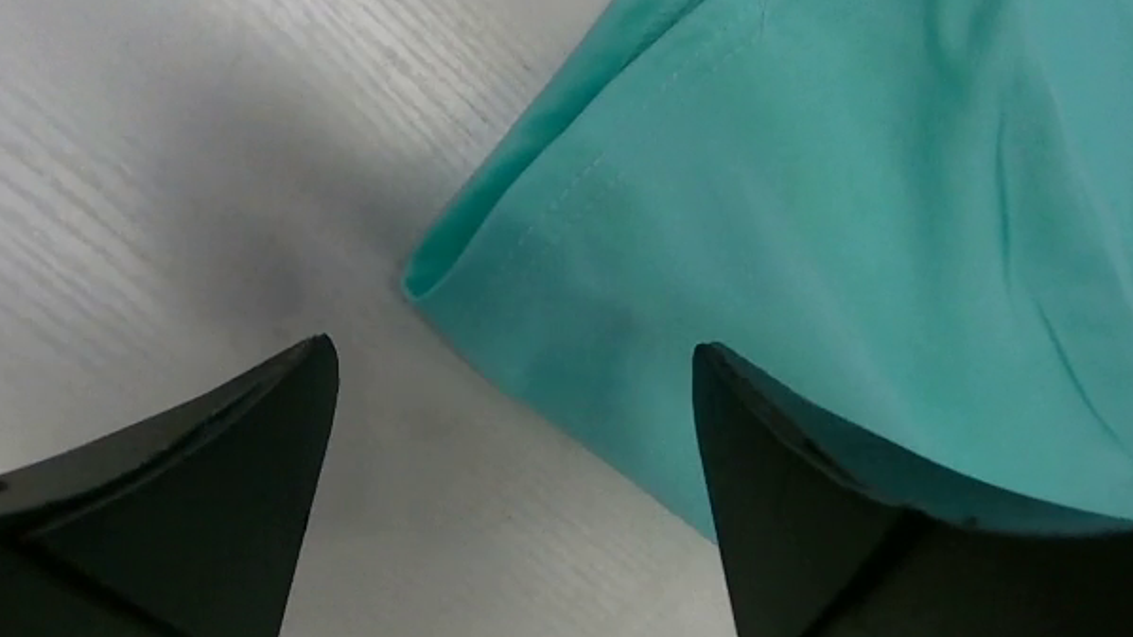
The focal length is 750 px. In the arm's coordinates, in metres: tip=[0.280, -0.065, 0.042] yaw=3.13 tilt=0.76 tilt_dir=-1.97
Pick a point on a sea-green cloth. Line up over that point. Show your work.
Sea-green cloth: pixel (836, 148)
Where the gripper would land: (484, 320)
Offset right in the picture ≈ 0.092 m
Offset up in the picture ≈ 0.039 m
Picture right, in the arm's axes = (cos(yaw), sin(yaw)) = (cos(3.13), sin(3.13)) = (-1.000, 0.012)
Picture up, in the arm's axes = (-sin(yaw), cos(yaw)) = (-0.012, -1.000)
Move = offset right × picture right + offset up × picture up = 0.092 × (-1.000, 0.012) + 0.039 × (-0.012, -1.000) = (-0.092, -0.038) m
New position = tip + move = (0.280, -0.065) + (-0.092, -0.038) = (0.188, -0.103) m
Distance to move = √((-0.092)² + (-0.038)²) = 0.100 m
Lined up already (within 0.02 m)? 0.100 ≥ 0.02, so no
